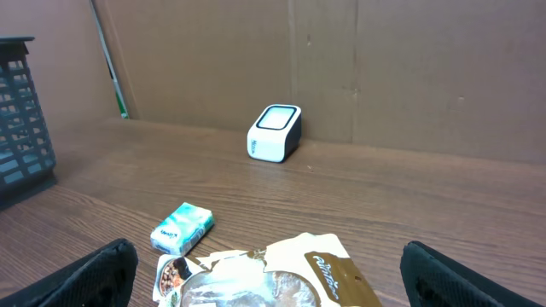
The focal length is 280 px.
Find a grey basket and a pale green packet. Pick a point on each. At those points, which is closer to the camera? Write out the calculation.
Grey basket: pixel (27, 156), depth: about 50.5 cm
Pale green packet: pixel (181, 230), depth: about 35.9 cm
Compare the depths: 35.9 < 50.5
Answer: pale green packet
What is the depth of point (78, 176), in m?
0.591
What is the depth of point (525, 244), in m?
0.328
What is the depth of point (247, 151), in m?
0.601
